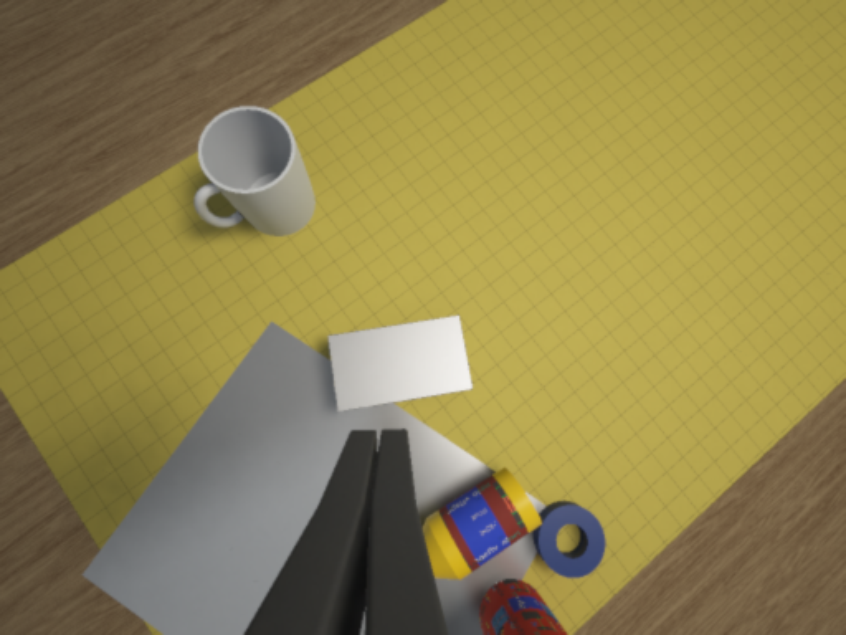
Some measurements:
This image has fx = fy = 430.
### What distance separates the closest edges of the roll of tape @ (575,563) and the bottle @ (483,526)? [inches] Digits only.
0.4

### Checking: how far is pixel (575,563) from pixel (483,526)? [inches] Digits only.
4.6

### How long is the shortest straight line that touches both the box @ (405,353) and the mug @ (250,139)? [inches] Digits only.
5.0

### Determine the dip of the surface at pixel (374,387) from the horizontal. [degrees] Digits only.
0

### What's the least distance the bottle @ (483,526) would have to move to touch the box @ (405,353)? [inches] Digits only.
3.2

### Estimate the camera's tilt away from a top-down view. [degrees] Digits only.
11

